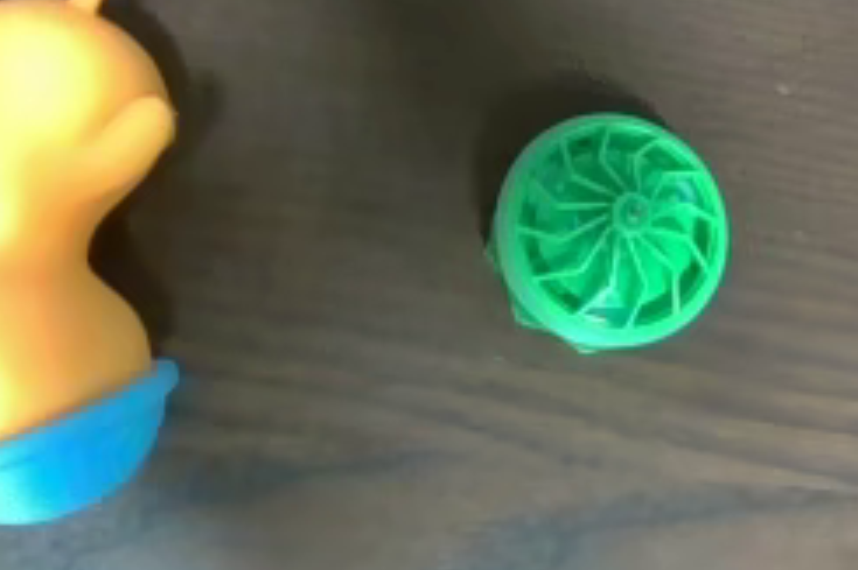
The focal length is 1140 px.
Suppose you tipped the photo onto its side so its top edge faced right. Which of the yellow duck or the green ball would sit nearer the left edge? the green ball
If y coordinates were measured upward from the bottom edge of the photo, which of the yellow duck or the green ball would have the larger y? the yellow duck
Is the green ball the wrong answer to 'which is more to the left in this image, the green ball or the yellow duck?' yes
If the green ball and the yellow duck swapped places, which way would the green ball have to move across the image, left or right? left
